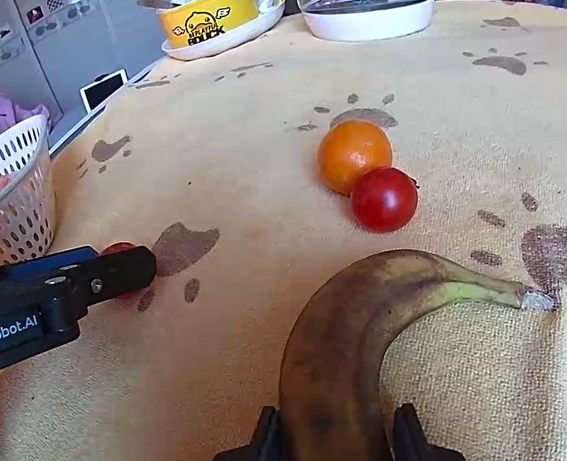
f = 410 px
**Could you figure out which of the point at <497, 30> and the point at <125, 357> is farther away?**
point at <497, 30>

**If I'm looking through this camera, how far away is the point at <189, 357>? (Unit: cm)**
15.8

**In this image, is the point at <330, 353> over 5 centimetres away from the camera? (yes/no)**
Yes

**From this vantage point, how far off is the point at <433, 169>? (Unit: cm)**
20.7

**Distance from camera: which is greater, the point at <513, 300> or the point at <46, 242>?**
point at <46, 242>

